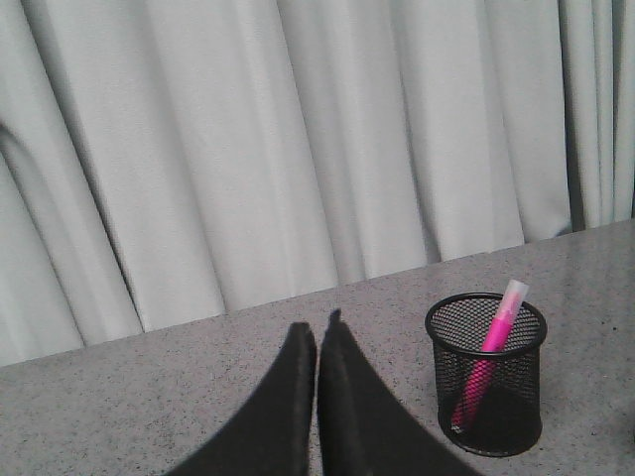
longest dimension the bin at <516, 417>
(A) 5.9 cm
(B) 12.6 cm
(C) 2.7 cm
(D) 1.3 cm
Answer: (B)
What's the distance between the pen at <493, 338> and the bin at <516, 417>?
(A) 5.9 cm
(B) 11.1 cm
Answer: (A)
